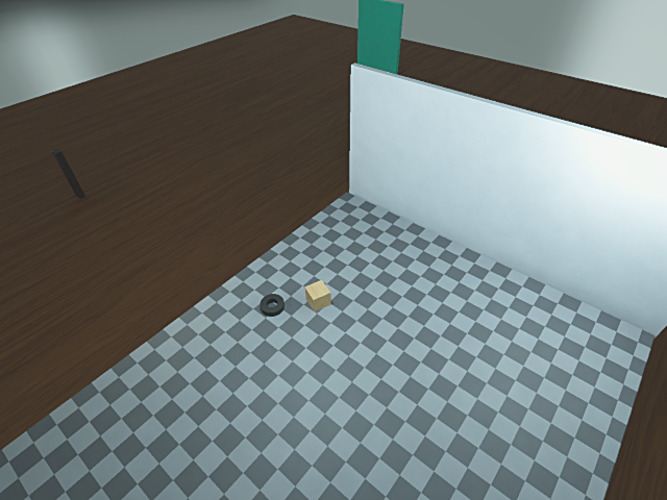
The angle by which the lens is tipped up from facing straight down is 46 deg.
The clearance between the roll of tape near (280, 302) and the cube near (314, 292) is 6.5 cm.
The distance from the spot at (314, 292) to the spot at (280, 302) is 10.4 cm.
